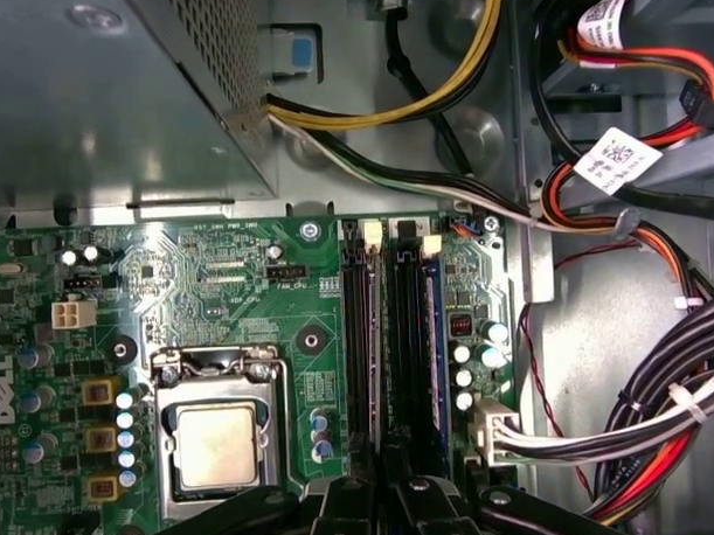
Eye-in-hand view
Depth to the spot at (272, 25), please. Measure in mm.
Answer:
197 mm
What distance is there between the motherboard at (235, 286) and the spot at (207, 394) in mm?
Answer:
43 mm
What's the length of the vector from the spot at (683, 97) to the spot at (120, 126) in mm?
Answer:
148 mm
Camera-to-motherboard at (235, 286) range in mm?
Answer:
184 mm
what depth is the spot at (75, 432) at
Measure in mm.
Answer:
179 mm
how about the spot at (199, 167), is it farther than 280 mm from the camera
True or false?
Answer:
false
What's the additional depth of the spot at (207, 394) compared with the spot at (120, 126) in mm?
Answer:
81 mm
